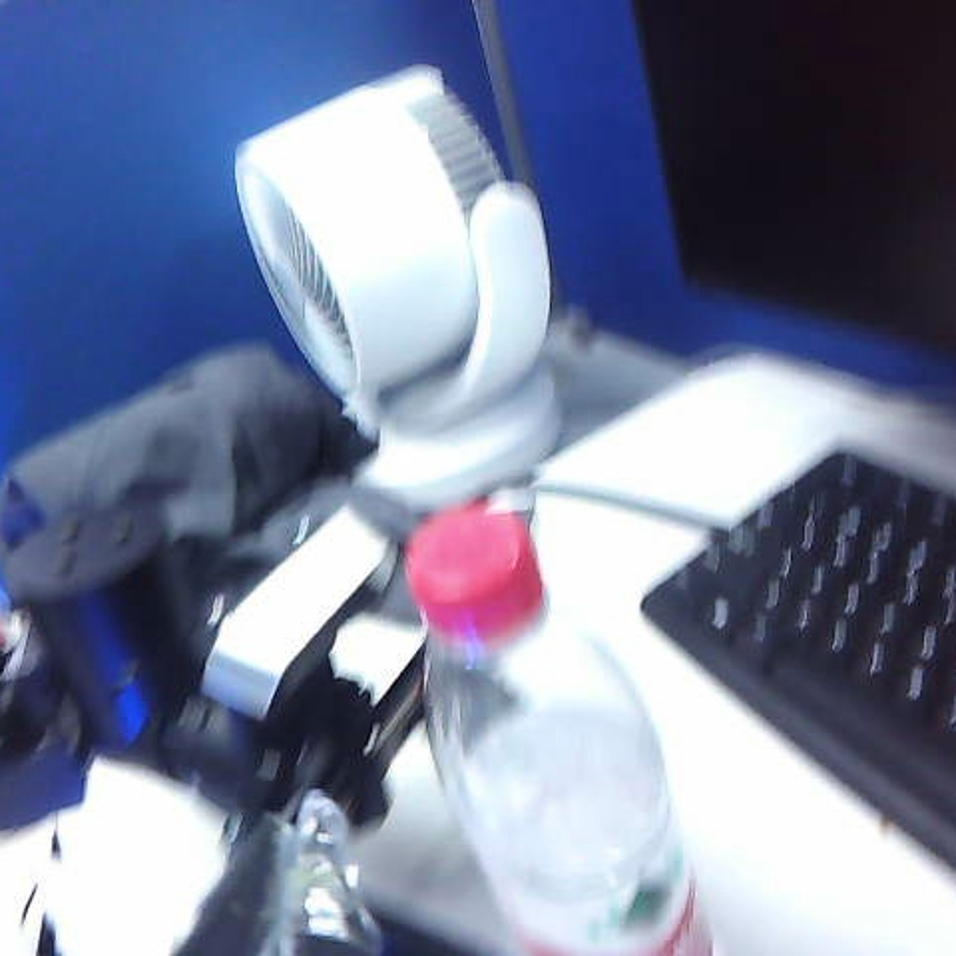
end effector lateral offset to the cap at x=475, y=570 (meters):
right: 0.029
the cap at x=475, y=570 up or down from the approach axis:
down
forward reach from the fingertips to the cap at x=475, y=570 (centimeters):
9.8
